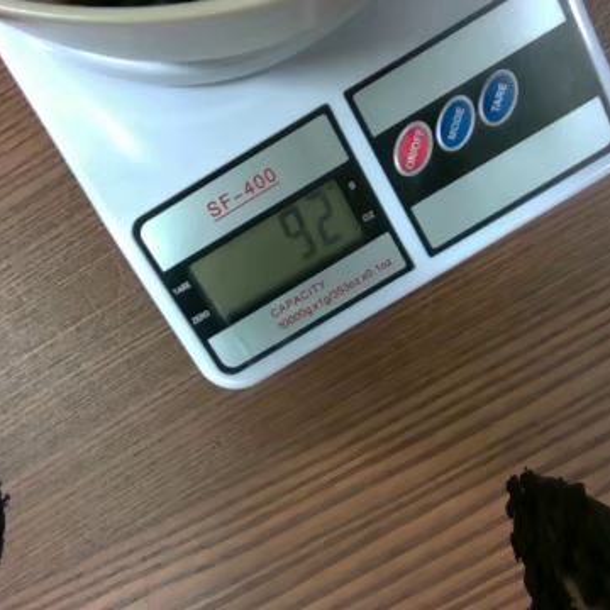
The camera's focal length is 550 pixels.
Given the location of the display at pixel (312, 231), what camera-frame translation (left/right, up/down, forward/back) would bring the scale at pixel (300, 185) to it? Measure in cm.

Right: 0.4 cm / down: 1.3 cm / forward: 0.3 cm

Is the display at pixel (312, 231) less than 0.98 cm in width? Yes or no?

No

